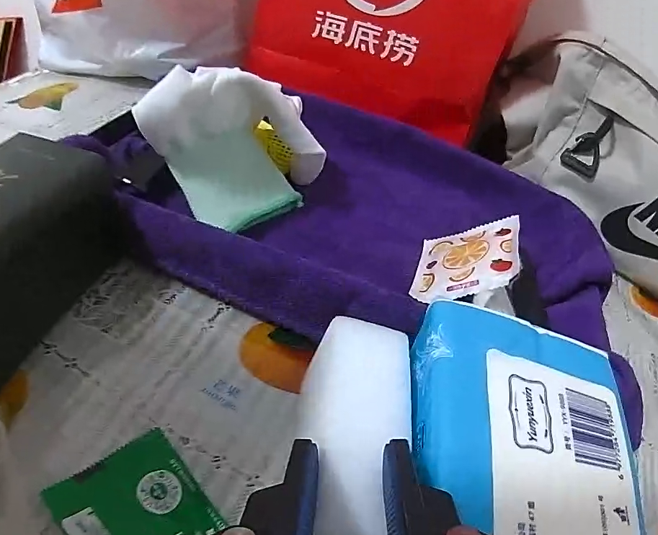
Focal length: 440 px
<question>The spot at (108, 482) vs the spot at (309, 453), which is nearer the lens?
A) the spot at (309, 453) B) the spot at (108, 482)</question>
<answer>A)</answer>
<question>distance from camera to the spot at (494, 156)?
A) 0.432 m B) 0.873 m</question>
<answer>A)</answer>
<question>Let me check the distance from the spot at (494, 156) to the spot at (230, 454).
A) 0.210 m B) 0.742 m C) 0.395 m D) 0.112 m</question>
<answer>C)</answer>
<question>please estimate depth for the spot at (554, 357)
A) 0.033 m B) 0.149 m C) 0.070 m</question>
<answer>B)</answer>
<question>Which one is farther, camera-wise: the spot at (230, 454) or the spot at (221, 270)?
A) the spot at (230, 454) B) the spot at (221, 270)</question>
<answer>B)</answer>
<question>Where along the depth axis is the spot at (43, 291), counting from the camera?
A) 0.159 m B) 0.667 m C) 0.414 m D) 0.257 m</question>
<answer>A)</answer>
